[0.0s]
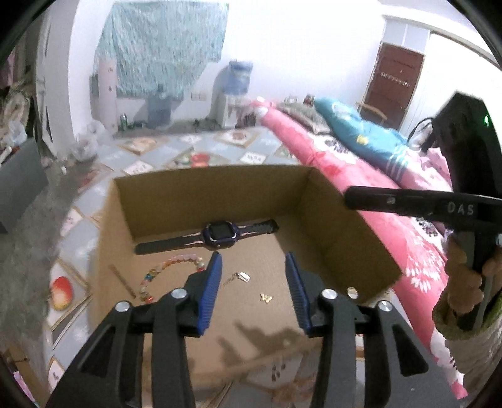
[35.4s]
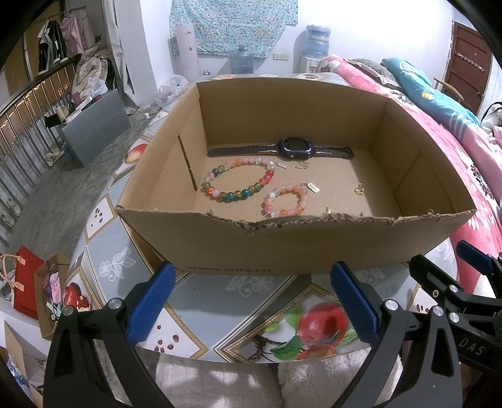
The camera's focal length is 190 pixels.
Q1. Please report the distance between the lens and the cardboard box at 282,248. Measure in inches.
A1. About 4.7 in.

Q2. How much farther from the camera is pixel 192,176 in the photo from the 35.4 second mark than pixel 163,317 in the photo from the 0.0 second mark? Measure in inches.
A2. 6.6 in.

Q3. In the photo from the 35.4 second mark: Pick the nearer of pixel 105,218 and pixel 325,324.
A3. Pixel 325,324.

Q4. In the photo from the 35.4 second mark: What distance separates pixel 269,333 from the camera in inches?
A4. About 6.0 in.

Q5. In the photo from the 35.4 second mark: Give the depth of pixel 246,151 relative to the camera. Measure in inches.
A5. About 11.2 in.

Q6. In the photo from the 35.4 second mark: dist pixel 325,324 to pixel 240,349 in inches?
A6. About 3.3 in.

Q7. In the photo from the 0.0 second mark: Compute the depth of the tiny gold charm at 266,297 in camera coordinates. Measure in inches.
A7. About 9.5 in.

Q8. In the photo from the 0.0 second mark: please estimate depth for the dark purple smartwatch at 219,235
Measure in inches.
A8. About 11.3 in.

